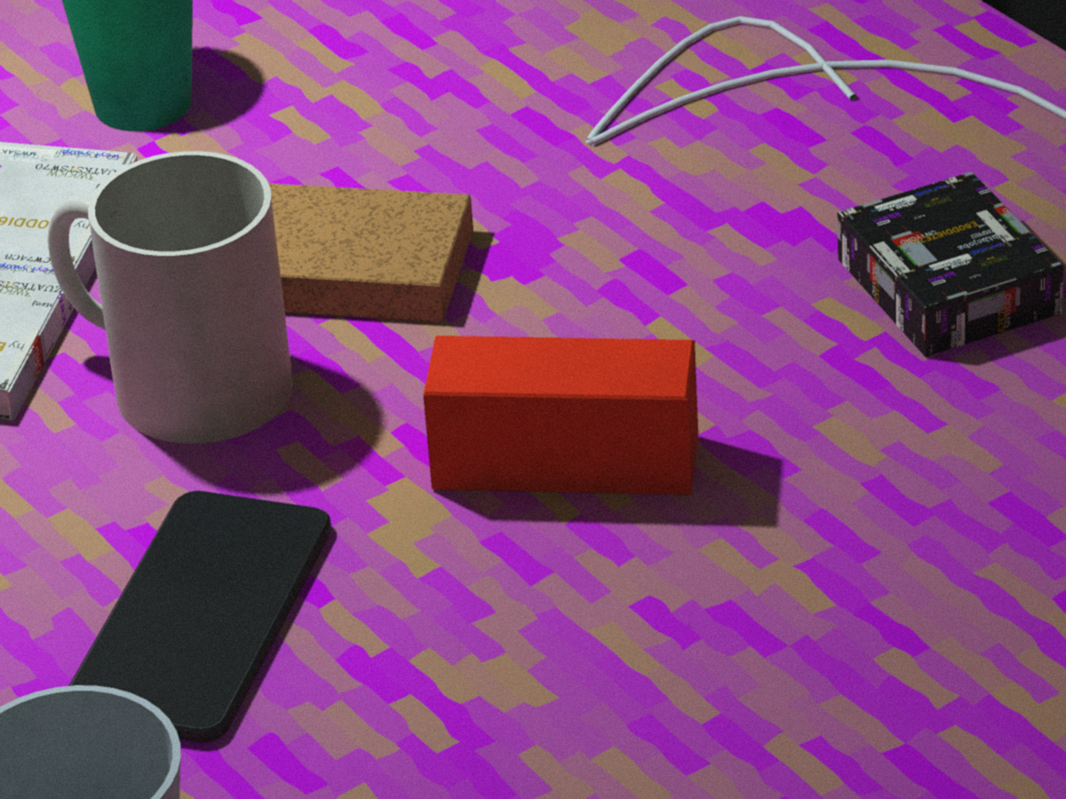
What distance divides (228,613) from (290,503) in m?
0.077

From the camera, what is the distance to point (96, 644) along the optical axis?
1.699 metres

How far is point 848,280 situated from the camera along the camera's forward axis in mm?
1892

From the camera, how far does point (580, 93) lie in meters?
2.034

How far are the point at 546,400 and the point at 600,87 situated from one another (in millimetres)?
336

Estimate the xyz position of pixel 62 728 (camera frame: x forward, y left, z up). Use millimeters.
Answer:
(1540, 182, -127)

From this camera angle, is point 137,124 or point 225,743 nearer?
point 225,743

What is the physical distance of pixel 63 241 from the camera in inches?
72.39

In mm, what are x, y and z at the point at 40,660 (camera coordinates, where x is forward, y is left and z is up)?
(1705, 211, -112)

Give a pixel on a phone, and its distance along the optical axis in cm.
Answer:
[206, 607], 171.4 cm

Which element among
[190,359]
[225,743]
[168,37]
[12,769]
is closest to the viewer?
[12,769]

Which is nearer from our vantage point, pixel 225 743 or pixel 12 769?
pixel 12 769

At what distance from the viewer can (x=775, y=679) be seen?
5.473 feet

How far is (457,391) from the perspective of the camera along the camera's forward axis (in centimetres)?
174.8

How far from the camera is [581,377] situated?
175.1cm

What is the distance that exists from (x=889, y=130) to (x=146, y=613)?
0.498m

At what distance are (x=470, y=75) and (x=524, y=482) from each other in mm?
348

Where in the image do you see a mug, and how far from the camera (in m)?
(184, 305), 1.772 m

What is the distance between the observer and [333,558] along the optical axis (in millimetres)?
1748
